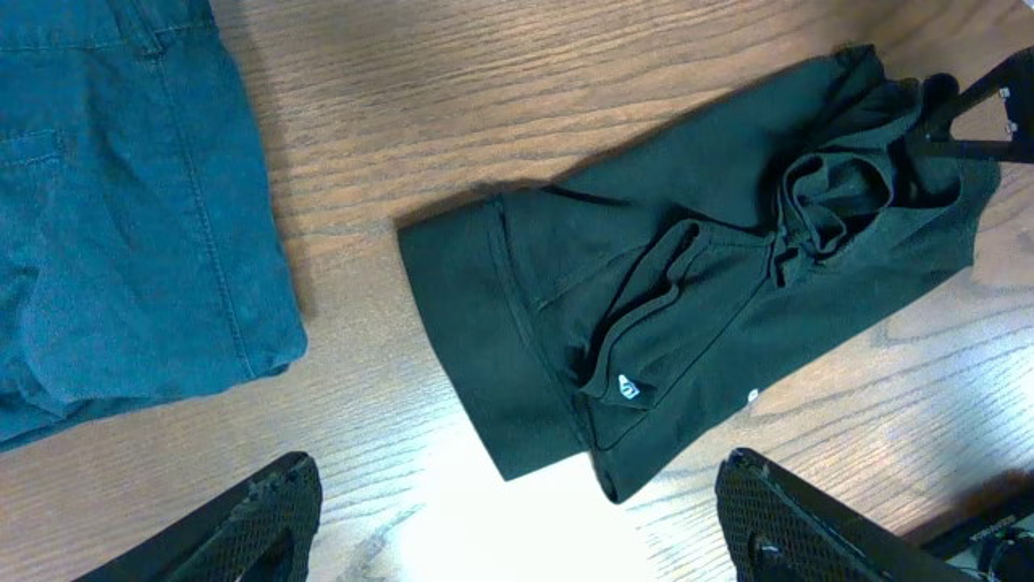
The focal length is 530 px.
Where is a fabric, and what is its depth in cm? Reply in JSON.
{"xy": [634, 290], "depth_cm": 37.1}
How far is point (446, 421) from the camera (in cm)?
37.0
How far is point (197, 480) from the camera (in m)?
0.342
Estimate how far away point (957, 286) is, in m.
0.447
